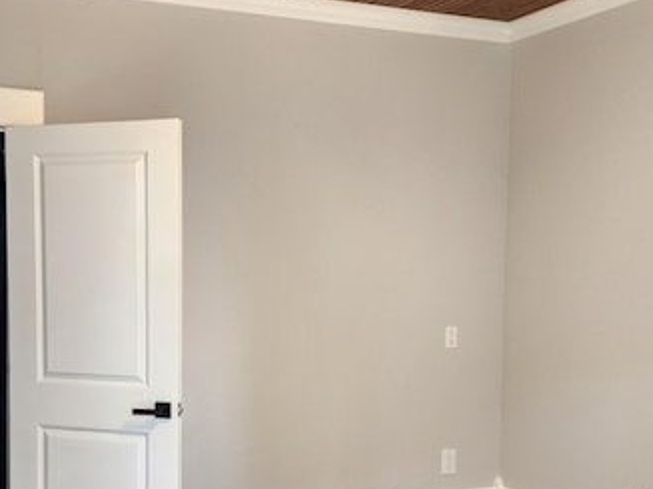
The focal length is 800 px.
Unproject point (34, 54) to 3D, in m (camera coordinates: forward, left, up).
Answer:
(3.41, 1.25, 0.81)

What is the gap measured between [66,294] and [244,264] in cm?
92

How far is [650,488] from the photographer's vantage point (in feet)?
12.0

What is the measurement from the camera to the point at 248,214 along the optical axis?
12.6ft

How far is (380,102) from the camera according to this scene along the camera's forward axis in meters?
4.19

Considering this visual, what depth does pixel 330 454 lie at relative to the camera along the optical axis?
13.1 feet

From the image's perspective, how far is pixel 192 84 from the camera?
12.2ft

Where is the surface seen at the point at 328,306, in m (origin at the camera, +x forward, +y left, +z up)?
(4.02, 0.00, -0.31)

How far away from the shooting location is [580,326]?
4.05 m

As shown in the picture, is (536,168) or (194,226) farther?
(536,168)

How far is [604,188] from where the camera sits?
3969 mm

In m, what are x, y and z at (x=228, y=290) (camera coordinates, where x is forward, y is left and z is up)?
(3.77, 0.47, -0.22)

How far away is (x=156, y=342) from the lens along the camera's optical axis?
314cm

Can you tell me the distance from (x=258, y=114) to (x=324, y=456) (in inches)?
67.3

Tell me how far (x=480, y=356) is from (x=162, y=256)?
2.04m

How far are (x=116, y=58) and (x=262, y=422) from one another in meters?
1.81

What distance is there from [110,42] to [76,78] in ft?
0.73

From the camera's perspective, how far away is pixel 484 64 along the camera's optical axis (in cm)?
449

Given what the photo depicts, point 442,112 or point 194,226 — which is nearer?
point 194,226

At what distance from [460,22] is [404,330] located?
1.61 meters
